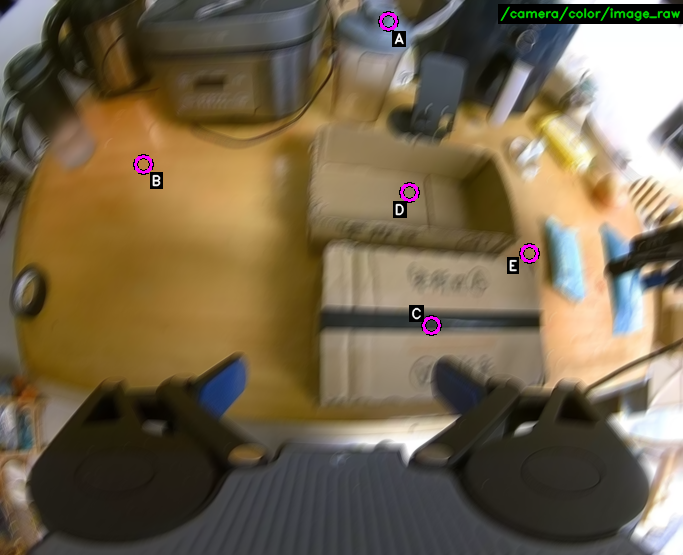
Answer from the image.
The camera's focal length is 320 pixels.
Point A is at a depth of 25 centimetres.
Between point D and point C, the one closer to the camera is point C.
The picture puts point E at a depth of 40 centimetres.
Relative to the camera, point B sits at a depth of 37 centimetres.
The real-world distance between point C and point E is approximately 26 centimetres.
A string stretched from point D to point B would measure 38 centimetres.
